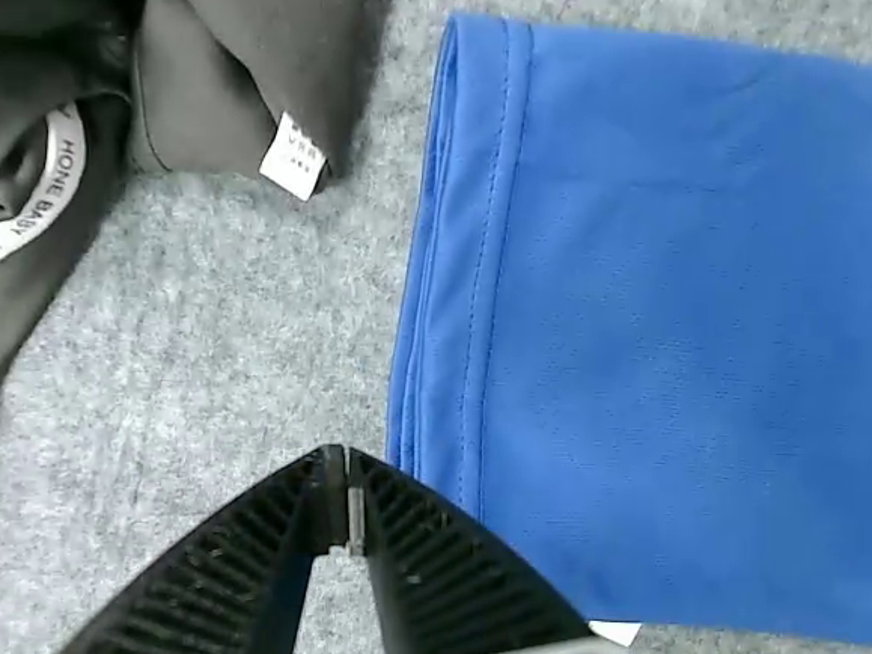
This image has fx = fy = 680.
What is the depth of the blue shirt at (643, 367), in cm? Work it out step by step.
Real size ≈ 15.5 cm
Opposite edges: (620, 619), (674, 34)
Size in pixels = √((674 − 620)² + (619 − 34)²) = 587 px
Depth = focal length × real size / size in pixels = 680 × 15.5 / 587 = 18.0 cm
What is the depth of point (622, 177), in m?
0.176
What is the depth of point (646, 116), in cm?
17.3
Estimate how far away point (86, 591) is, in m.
0.203
